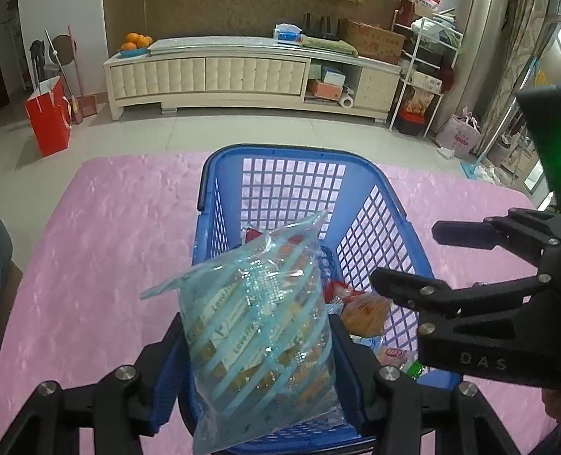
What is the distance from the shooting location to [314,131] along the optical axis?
57.69 inches

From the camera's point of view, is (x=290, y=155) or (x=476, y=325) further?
(x=290, y=155)

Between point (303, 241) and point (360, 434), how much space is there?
0.072 m

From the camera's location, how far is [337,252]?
1.153ft

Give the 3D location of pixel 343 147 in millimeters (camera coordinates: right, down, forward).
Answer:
(333, -422, 1412)

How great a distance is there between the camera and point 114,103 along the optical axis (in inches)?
51.36

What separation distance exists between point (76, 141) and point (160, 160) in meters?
1.245

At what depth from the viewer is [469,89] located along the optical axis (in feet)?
4.601

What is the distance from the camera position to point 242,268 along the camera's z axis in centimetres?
9.7

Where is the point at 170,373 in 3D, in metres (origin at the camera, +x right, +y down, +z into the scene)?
(-0.035, 0.047, 0.077)

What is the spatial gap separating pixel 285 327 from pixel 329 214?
0.255 m

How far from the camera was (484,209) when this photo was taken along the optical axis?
500 mm

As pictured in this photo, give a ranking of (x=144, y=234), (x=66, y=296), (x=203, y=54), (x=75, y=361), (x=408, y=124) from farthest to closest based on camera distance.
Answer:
(x=408, y=124)
(x=203, y=54)
(x=144, y=234)
(x=66, y=296)
(x=75, y=361)

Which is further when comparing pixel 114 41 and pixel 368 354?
pixel 114 41

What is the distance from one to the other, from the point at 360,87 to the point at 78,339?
172.6 cm

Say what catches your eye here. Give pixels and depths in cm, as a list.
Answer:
- red bag (49,120): 99.1 cm
- cream cabinet (247,74): 135.3 cm

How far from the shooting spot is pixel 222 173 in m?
0.263

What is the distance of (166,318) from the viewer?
0.267 m
